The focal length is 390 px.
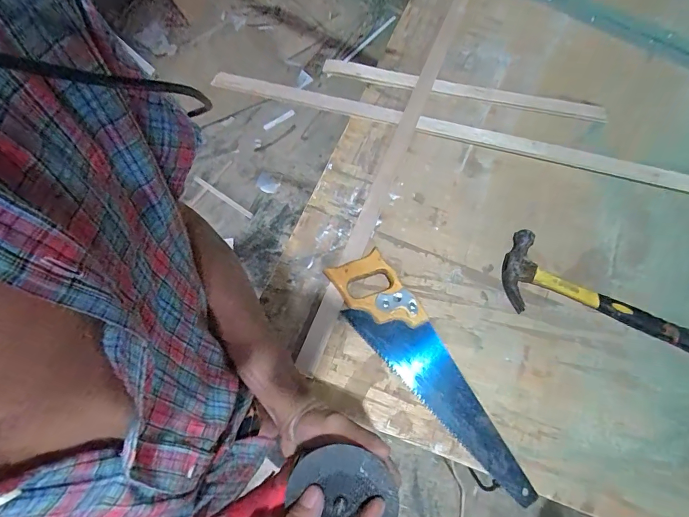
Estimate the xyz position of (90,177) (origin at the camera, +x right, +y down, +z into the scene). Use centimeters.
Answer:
(-13.8, -4.4, 22.6)

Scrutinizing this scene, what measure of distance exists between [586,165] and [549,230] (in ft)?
0.50

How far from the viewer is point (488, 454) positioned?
515mm

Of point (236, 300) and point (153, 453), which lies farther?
point (236, 300)

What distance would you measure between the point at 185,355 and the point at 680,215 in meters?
0.78

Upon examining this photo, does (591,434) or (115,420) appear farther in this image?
(591,434)

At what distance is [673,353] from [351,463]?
21.73 inches

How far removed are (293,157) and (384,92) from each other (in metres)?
1.06

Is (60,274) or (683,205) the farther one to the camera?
(683,205)

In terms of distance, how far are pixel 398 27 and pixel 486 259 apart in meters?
0.52

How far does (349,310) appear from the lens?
579 millimetres

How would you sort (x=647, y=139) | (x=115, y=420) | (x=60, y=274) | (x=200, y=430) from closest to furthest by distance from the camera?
(x=60, y=274) < (x=115, y=420) < (x=200, y=430) < (x=647, y=139)

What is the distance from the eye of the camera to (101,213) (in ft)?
0.77

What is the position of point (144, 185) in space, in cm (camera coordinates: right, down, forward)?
(-13.5, -5.0, 27.9)

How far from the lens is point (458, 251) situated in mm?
630

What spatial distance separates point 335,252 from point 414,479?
3.084ft

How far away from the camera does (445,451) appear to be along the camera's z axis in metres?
0.52

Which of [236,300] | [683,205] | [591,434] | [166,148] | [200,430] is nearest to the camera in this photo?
[166,148]

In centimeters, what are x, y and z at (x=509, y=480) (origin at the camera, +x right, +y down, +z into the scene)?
(22.1, 29.5, 50.2)

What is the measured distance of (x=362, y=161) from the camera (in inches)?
27.56

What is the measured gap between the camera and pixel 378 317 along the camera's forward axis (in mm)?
567

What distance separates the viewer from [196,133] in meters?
0.33

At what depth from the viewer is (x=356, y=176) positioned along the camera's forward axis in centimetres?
69.0
